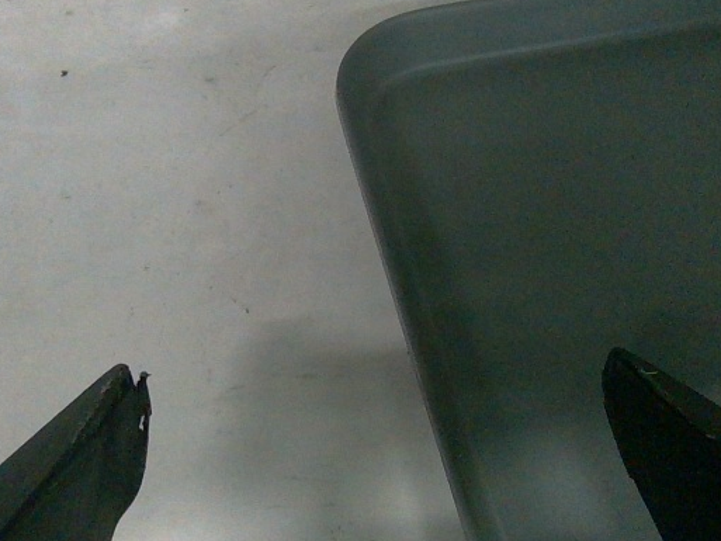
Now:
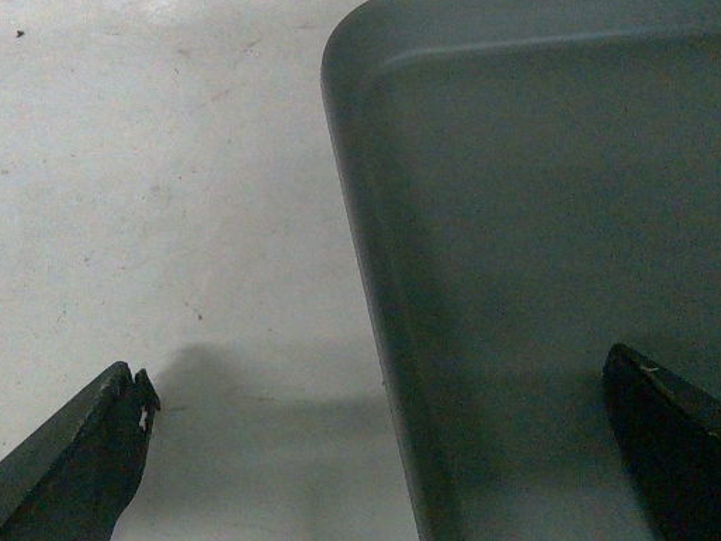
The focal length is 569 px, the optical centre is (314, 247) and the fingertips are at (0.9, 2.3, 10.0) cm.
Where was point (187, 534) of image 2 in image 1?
[253, 488]
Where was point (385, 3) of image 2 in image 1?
[390, 28]
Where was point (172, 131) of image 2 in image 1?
[207, 152]
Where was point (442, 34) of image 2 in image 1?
[441, 50]
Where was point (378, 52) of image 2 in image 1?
[385, 70]
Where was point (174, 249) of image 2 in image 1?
[220, 254]
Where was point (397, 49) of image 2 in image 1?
[402, 66]
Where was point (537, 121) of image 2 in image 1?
[530, 124]
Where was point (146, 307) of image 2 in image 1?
[201, 305]
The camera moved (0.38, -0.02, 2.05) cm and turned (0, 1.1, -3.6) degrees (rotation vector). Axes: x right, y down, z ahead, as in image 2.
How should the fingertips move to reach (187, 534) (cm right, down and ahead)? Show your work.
Match in image 1: (253, 488)
Lens distortion: small
Without the rotation = (253, 488) rotated by (0, -1.1, 3.6) degrees = (227, 484)
Disparity in y = 484 − 534 = -50 px
Pixels from centre = 484 − 247 = 237 px
Depth = (focal length × move down − pixels from centre × move ahead) / disparity = (569 × (-0.02) − 237 × 2.05) / (-50) = (-11.38 − 485.85) / (-50) = -497.23 / (-50) = 9.9 cm
Right of the camera = (x − centre x) × depth / focal length = (187 − 314) × 9.9 / 569 = -2.2 cm
Down from the camera = (y − centre y) × depth / focal length = (534 − 247) × 9.9 / 569 = 5.0 cm
Offset = (right, down, depth) − fingertips = (-2.2, 5.0, 9.9) − (0.9, 2.3, 10.0) = (-3.1, 2.7, -0.1) cm
Between the fingers? no
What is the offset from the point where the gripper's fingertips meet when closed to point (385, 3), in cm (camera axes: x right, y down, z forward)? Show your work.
Match in image 1: (390, 28)
Lens distortion: small
Without the rotation = (390, 28) rotated by (0, -1.1, 3.6) degrees = (392, 33)
Disparity in y = 33 − 3 = 30 px
Pixels from centre = 33 − 247 = -214 px
Depth = (focal length × move down − pixels from centre × move ahead) / disparity = (569 × (-0.02) − (-214) × 2.05) / 30 = (-11.38 − (-438.7)) / 30 = 427.32 / 30 = 14.2 cm
Right of the camera = (x − centre x) × depth / focal length = (385 − 314) × 14.2 / 569 = 1.8 cm
Down from the camera = (y − centre y) × depth / focal length = (3 − 247) × 14.2 / 569 = -6.1 cm
Offset = (right, down, depth) − fingertips = (1.8, -6.1, 14.2) − (0.9, 2.3, 10.0) = (0.9, -8.4, 4.2) cm
Between the fingers? no
